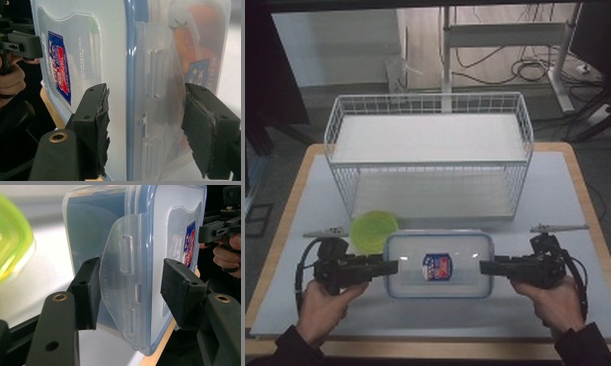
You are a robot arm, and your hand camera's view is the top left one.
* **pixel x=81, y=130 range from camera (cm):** 7
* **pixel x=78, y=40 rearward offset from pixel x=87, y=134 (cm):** 9
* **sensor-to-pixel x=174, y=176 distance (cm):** 20
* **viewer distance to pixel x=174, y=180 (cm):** 20
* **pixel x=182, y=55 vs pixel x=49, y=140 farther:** pixel x=182, y=55
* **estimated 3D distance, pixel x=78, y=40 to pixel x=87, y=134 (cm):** 11
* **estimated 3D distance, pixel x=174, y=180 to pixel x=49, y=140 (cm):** 16
